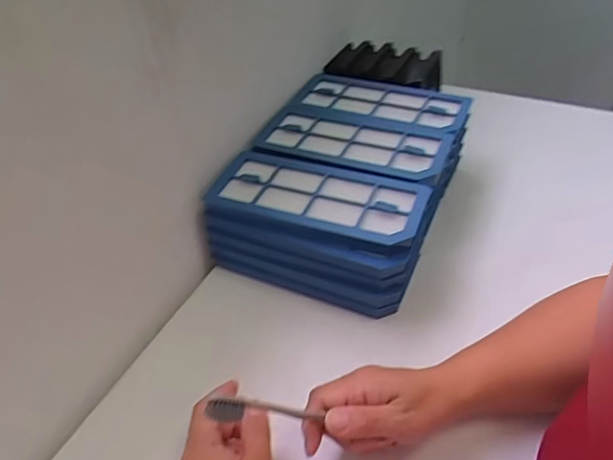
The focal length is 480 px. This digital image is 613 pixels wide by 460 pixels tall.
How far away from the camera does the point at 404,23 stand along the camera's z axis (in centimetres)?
67.7

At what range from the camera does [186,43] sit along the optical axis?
74.2 centimetres

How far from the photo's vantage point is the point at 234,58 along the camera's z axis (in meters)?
0.776

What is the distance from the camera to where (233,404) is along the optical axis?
29.1 centimetres

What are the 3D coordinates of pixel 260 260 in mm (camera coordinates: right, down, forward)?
(-47, 31, 491)

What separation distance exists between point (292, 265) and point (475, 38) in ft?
1.659

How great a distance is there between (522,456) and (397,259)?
0.579ft

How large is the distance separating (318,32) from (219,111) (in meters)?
0.324

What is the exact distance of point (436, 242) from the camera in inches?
22.84

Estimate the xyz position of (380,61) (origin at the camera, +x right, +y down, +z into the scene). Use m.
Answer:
(0.101, -0.231, 0.658)

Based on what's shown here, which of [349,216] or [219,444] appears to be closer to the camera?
[219,444]

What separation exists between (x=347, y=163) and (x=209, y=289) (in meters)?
0.191

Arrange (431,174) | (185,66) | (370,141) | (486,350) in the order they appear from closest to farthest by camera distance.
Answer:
(486,350) → (431,174) → (370,141) → (185,66)

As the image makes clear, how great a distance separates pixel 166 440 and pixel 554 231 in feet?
1.715

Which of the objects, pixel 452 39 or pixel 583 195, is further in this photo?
pixel 452 39

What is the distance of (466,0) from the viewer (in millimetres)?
662

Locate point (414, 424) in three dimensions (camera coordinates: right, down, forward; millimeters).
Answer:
(74, 133, 329)

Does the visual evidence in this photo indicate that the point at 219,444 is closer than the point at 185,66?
Yes

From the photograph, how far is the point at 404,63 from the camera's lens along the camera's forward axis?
25.81 inches

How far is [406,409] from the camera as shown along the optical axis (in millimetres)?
332

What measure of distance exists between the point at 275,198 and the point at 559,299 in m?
0.268

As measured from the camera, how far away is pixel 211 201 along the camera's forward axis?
1.544 feet

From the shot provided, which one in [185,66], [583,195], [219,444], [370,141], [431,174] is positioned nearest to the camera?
[219,444]
